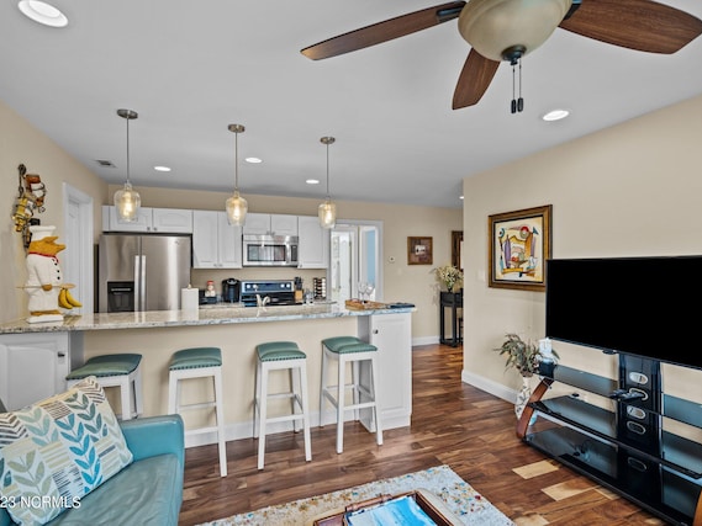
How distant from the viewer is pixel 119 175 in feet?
14.2

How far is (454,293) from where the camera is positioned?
6.18 m

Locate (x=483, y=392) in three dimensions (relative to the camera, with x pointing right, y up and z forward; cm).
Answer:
(141, -137, 398)

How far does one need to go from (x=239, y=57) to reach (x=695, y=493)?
11.2 feet

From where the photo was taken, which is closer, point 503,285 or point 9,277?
point 9,277

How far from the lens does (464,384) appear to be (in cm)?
423

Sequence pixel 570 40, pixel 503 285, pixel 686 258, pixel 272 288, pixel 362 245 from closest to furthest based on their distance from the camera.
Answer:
pixel 570 40
pixel 686 258
pixel 503 285
pixel 272 288
pixel 362 245

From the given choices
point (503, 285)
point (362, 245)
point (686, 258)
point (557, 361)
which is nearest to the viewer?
point (686, 258)

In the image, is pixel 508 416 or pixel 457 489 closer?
pixel 457 489

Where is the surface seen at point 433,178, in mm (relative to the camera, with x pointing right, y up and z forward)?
(972, 994, 4399)

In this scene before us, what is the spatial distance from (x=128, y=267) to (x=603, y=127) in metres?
4.77

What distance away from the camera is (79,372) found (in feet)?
7.49

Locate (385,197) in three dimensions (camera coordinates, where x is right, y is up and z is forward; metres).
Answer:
(0.53, 0.99, 5.72)

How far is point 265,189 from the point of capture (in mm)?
5095

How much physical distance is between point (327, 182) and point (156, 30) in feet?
9.96

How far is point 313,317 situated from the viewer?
112 inches

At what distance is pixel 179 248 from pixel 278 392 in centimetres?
242

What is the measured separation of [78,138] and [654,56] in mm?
3871

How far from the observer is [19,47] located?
6.01ft

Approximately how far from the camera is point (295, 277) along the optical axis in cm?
561

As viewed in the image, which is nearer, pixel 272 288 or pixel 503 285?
pixel 503 285

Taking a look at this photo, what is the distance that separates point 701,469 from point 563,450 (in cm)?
88

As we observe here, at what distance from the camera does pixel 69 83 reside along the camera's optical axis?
2.18 m
